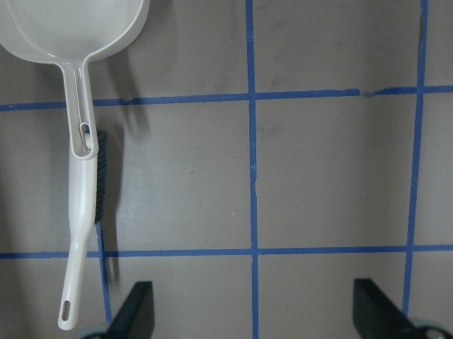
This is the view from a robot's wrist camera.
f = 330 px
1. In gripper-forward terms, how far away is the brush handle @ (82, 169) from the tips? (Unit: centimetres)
28.5 centimetres ahead.
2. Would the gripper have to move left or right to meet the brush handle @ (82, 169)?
Pretty sure it's left.
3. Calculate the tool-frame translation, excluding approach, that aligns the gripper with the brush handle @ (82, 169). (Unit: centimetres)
It's 21.1 centimetres left and 2.9 centimetres up in the gripper's frame.
